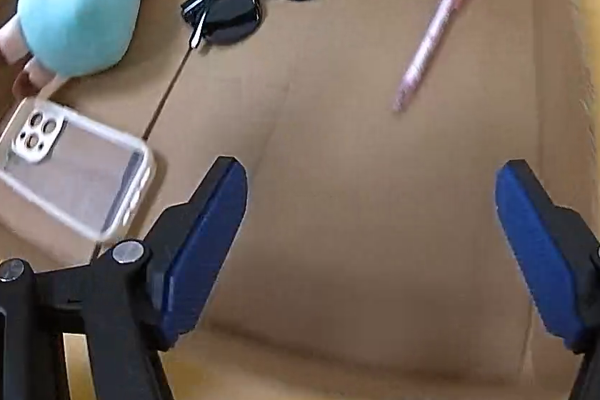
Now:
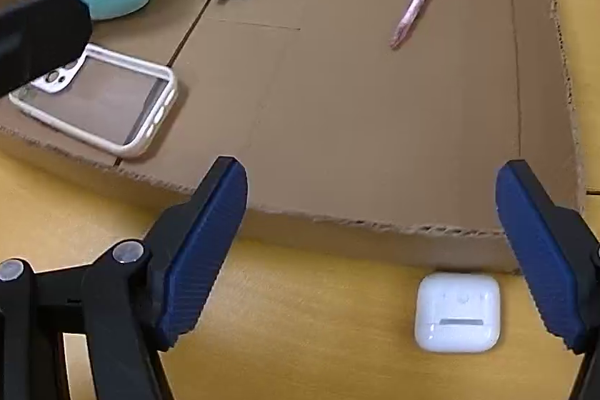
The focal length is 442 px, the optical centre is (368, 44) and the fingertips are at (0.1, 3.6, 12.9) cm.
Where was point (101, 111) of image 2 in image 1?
[79, 189]
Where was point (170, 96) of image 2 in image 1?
[146, 175]
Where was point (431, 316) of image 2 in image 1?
out of view
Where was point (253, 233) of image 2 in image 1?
[237, 353]
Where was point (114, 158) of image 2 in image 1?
[93, 247]
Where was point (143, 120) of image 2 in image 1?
[120, 203]
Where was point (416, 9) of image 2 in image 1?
[424, 61]
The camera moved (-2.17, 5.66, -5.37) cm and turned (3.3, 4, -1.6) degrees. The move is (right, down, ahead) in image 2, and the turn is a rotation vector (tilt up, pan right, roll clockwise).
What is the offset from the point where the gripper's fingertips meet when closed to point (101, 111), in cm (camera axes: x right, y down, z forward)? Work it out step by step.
Same point in image 1: (79, 189)
Lens distortion: too large to triangulate
Depth by eye ≈ 28.2 cm
Right of the camera ≈ -19.9 cm
Down from the camera ≈ 5.0 cm
From the fingertips = (right, down, depth) - fingertips = (-19.9, 5.0, 28.2) - (0.1, 3.6, 12.9) = (-20.0, 1.4, 15.3) cm
If I closed now, would that point be between the fingertips? no
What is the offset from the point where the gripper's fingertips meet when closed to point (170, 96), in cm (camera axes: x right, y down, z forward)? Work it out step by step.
Same point in image 1: (146, 175)
Lens distortion: too large to triangulate
Depth by eye ≈ 28.8 cm
Right of the camera ≈ -14.0 cm
Down from the camera ≈ 3.6 cm
From the fingertips = (right, down, depth) - fingertips = (-14.0, 3.6, 28.8) - (0.1, 3.6, 12.9) = (-14.1, 0.0, 15.9) cm
If I closed now, would that point be between the fingertips? no
